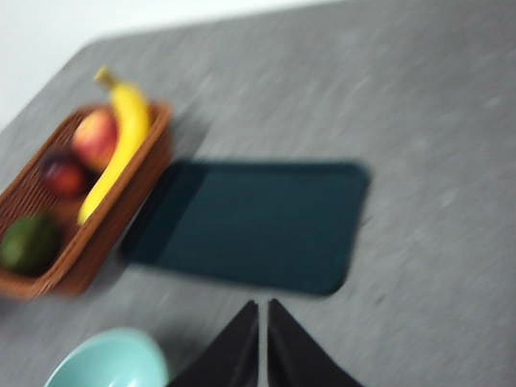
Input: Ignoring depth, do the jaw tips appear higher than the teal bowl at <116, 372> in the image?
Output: yes
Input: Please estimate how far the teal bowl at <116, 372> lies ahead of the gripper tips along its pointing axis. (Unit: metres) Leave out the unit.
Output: 0.205
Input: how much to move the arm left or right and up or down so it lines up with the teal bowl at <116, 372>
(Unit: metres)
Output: left by 0.130, down by 0.203
